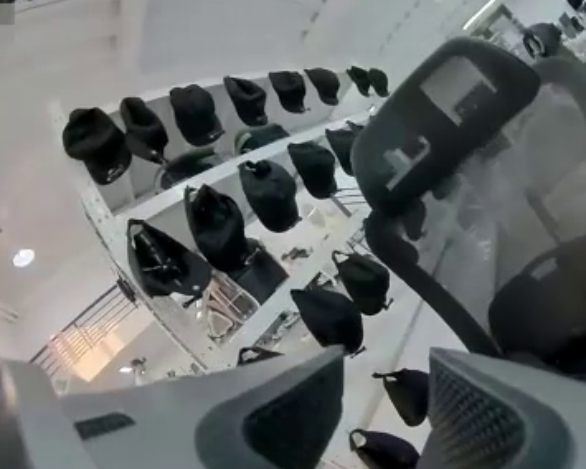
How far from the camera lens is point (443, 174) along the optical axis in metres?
0.397

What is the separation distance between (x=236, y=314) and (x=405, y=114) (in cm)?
68.2

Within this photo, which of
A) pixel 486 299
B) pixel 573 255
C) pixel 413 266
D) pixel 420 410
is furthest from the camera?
pixel 420 410

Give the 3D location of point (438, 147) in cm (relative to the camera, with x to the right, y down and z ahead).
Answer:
(24.9, -15.9, 37.6)

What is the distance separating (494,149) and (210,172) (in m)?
0.806

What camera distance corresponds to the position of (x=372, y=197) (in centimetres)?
45.1

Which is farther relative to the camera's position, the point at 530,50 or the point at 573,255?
the point at 530,50

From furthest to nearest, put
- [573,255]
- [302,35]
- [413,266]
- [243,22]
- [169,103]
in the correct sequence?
[302,35] → [243,22] → [169,103] → [413,266] → [573,255]

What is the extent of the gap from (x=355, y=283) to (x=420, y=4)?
4764 millimetres

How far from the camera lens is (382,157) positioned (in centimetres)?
43.1

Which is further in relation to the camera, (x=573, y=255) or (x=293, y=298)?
(x=293, y=298)

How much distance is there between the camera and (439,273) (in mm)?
455

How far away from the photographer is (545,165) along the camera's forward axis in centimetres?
26.5

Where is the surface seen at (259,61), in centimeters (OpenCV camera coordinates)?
(-47.8, -188.5, 256.1)

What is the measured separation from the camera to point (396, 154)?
1.368 feet

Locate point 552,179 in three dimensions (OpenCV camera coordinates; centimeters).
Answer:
(42.1, -9.7, 26.1)

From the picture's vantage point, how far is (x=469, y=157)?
1.176 ft

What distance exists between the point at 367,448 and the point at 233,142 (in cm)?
133.9

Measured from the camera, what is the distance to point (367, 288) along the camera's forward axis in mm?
758

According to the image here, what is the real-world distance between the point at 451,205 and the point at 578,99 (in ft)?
1.011

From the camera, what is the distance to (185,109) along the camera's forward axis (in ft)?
2.763

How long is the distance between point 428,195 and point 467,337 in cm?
31.8

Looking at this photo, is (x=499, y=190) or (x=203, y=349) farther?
(x=203, y=349)
